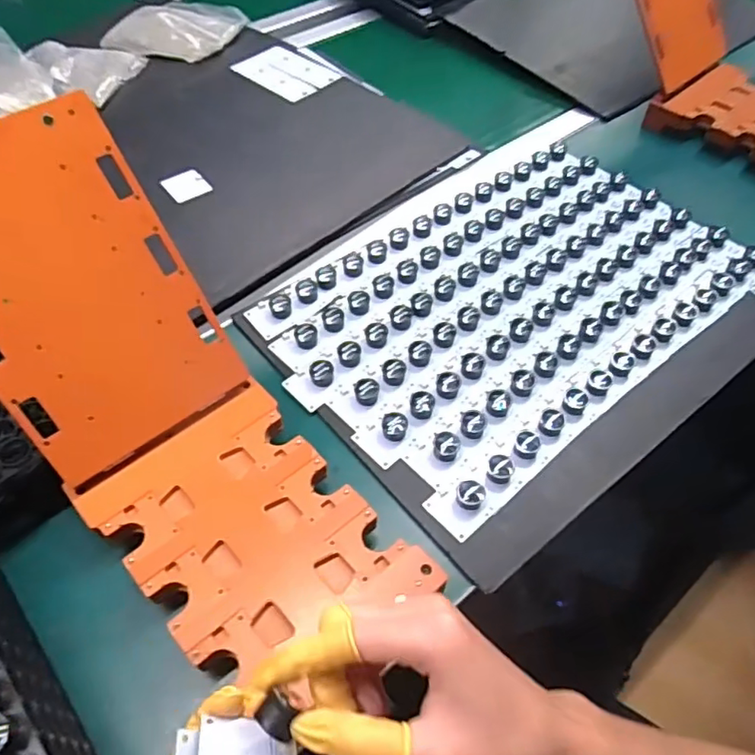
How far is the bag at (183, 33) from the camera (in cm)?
90.8
